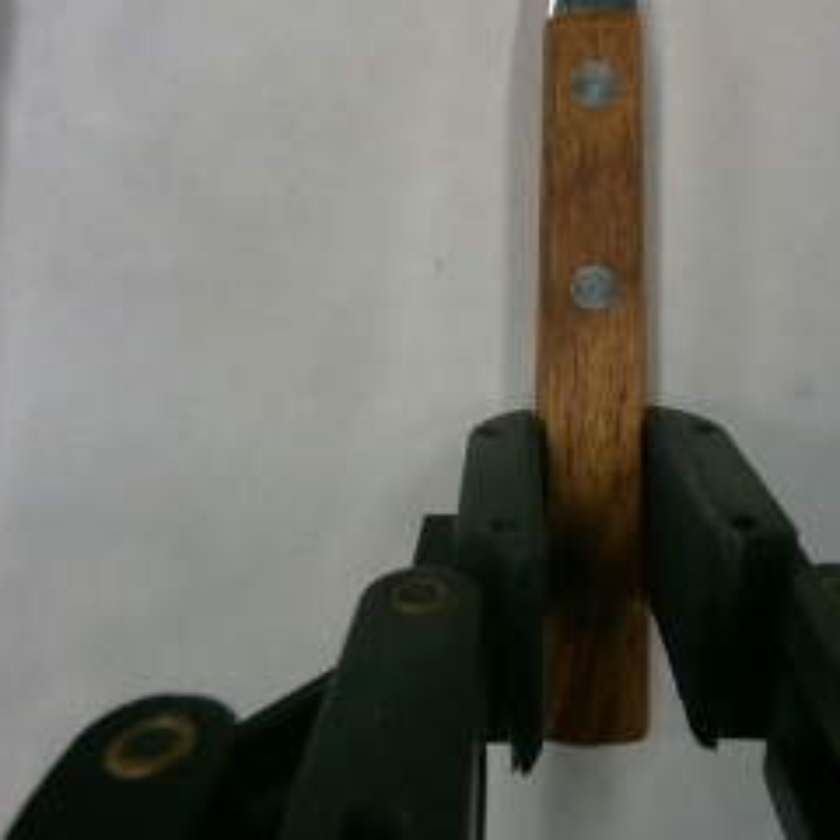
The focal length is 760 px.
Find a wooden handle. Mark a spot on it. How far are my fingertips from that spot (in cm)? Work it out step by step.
Where the fingertips would meet: at (592, 470), depth: about 11.4 cm
Wooden handle: at (593, 341), depth: about 8.8 cm
Forward = object depth - fingertip depth = 8.8 - 11.4 = -2.6 cm
Right of the fingertips: about -0.2 cm
Down from the fingertips: about -1.7 cm
Straight-line distance = sqrt(forward^2 + right^2 + down^2) = sqrt((-2.6)^2 + (-0.2)^2 + (-1.7)^2) = 3.1 cm
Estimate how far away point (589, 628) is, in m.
0.09
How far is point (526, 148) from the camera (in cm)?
11.3
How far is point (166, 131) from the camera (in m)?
0.12
